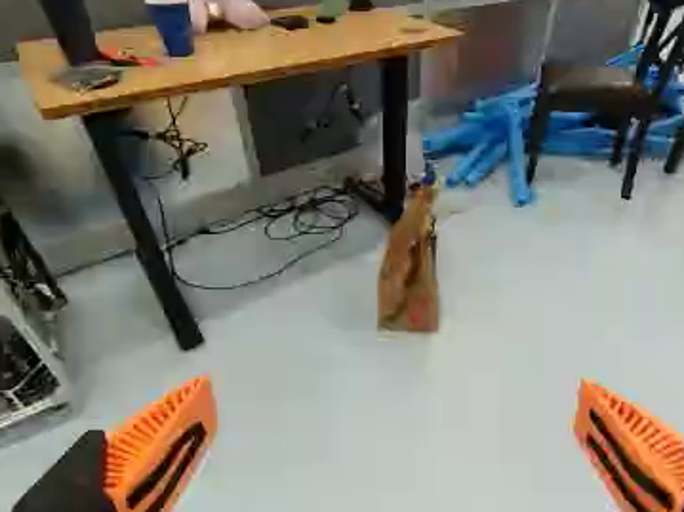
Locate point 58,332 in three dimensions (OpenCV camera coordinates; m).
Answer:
(-0.859, 0.239, 1.475)

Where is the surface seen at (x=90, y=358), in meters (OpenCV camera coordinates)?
(-0.716, 0.301, 1.371)

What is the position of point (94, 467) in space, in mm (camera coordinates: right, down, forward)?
(-69, 59, 130)

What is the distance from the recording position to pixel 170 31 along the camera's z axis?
3.772 ft

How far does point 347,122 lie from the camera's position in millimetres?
2014

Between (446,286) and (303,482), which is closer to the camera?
(303,482)

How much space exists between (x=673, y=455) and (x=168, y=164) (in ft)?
5.730

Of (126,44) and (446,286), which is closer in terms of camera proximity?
(126,44)

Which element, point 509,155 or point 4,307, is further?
point 509,155

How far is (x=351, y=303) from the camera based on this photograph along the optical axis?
1.481 meters

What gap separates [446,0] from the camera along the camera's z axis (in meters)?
1.978

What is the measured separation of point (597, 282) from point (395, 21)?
41.96 inches

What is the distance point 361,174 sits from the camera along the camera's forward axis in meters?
2.141

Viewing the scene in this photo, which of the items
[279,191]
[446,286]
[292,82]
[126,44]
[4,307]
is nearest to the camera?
[4,307]

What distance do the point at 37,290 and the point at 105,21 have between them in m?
0.809

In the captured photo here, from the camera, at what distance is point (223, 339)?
4.565ft

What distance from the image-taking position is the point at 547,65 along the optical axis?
1.972 metres

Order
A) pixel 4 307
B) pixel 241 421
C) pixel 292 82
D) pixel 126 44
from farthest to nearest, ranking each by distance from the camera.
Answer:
pixel 292 82
pixel 126 44
pixel 241 421
pixel 4 307

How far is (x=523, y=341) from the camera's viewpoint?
1.282m

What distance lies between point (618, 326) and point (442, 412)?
64.5 cm

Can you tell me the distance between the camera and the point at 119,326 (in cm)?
147.6

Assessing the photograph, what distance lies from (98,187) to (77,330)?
493 mm

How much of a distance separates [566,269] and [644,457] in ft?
5.214
